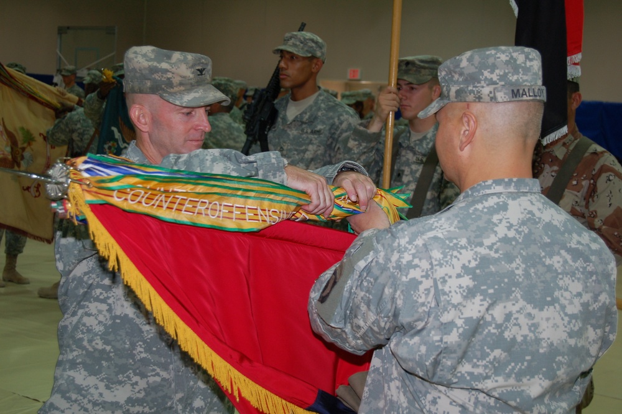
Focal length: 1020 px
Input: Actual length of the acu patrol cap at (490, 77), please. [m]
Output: 0.27 meters
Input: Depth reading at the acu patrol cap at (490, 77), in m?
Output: 2.13 meters
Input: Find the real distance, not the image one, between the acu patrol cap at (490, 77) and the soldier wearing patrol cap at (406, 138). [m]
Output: 1.81 meters
